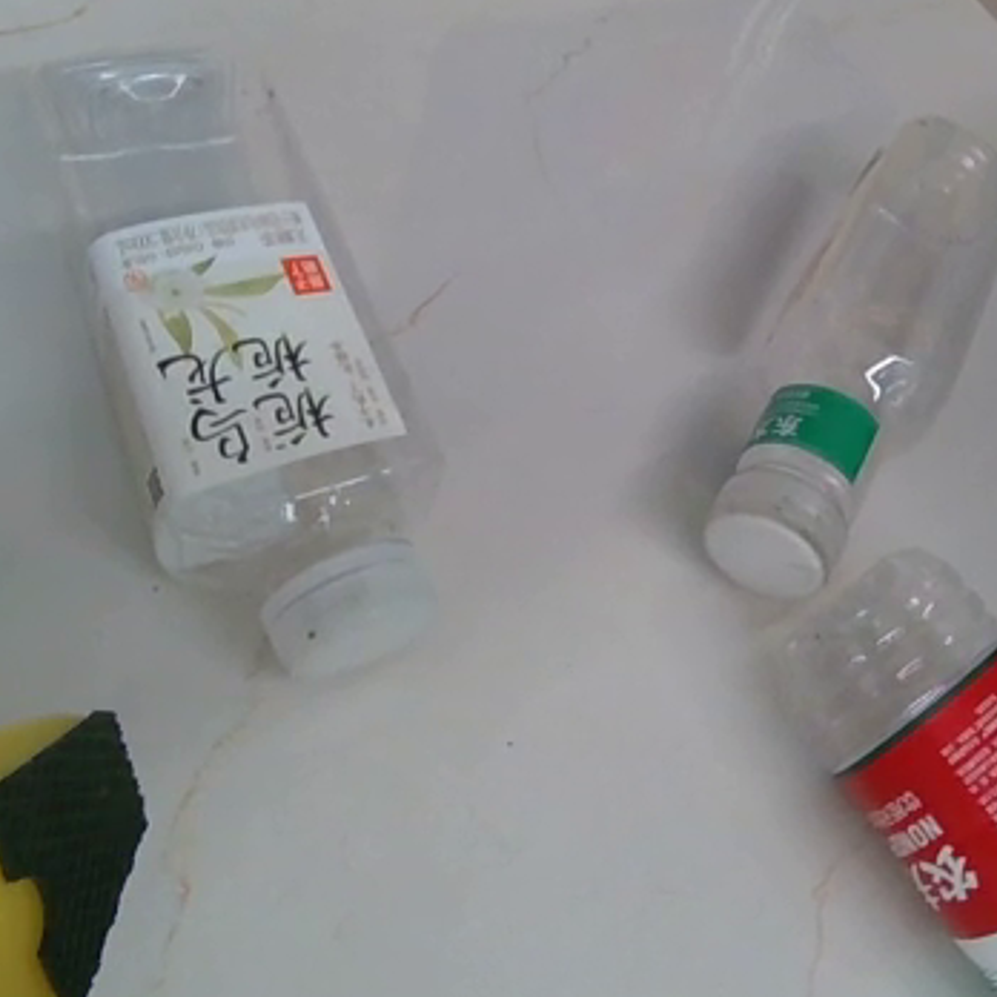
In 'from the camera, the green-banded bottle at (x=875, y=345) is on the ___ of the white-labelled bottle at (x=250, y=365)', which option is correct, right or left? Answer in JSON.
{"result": "right"}

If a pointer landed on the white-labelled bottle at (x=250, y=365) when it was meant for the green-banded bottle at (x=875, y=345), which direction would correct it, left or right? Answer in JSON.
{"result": "right"}

